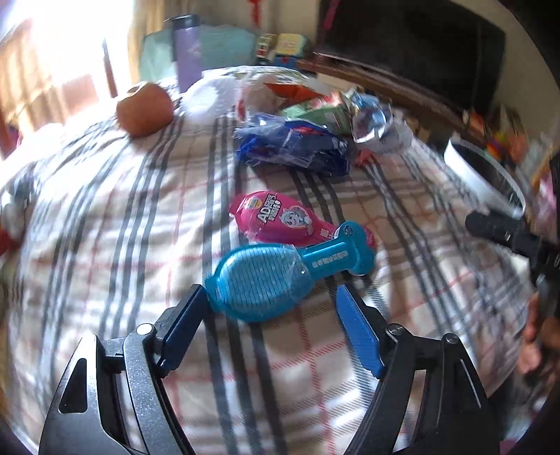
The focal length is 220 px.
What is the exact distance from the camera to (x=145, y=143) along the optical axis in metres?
0.235

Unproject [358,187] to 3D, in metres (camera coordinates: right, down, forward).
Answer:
(0.082, -0.040, 0.186)

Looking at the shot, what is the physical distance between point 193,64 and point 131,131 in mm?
229

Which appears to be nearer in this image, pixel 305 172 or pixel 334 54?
pixel 305 172

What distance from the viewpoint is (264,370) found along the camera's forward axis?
98mm

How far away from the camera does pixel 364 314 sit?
82 mm

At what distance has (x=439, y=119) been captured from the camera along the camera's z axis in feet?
2.436

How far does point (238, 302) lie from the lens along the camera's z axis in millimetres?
107

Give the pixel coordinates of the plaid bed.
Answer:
(105, 227)

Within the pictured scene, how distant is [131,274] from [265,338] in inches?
3.96

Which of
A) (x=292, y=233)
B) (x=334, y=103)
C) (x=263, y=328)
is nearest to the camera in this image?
(x=263, y=328)

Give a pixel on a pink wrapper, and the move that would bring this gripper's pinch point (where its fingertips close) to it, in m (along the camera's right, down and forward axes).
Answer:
(280, 218), offset (0.007, -0.042, 0.008)

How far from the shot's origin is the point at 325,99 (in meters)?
0.185

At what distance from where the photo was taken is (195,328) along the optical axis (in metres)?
0.093

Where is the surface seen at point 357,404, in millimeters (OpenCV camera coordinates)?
(48, 94, 81)

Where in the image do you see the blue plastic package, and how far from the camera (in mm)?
(280,276), 114 mm

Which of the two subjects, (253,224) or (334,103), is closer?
(253,224)

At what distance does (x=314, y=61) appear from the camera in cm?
110.1

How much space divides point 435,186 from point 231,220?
240 millimetres

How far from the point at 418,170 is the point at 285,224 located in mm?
212
